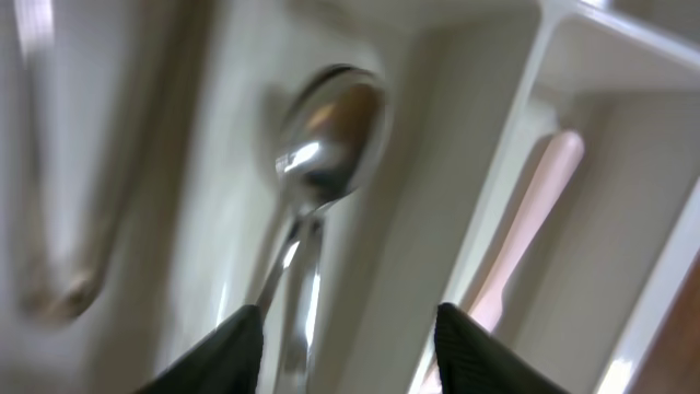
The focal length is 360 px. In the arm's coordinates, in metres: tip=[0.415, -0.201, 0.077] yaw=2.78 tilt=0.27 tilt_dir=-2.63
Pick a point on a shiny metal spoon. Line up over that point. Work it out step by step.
Shiny metal spoon: pixel (336, 122)
Where the gripper would land: (320, 228)
Gap right in the image ≈ 0.006 m
Gap up in the image ≈ 0.050 m
Image right, in the arm's axes = (cos(yaw), sin(yaw)) = (cos(2.78), sin(2.78)) = (-0.935, 0.354)
Image up, in the arm's axes = (-sin(yaw), cos(yaw)) = (-0.354, -0.935)
Move = gap right · image right + gap up · image up = 0.006 · (-0.935, 0.354) + 0.050 · (-0.354, -0.935) = (-0.023, -0.045) m
Target = tip + move = (0.415, -0.201) + (-0.023, -0.045) = (0.392, -0.246) m
Distance to move = √((-0.023)² + (-0.045)²) = 0.051 m
Lined up to begin with (within 0.02 m)? 0.051 ≥ 0.02, so no
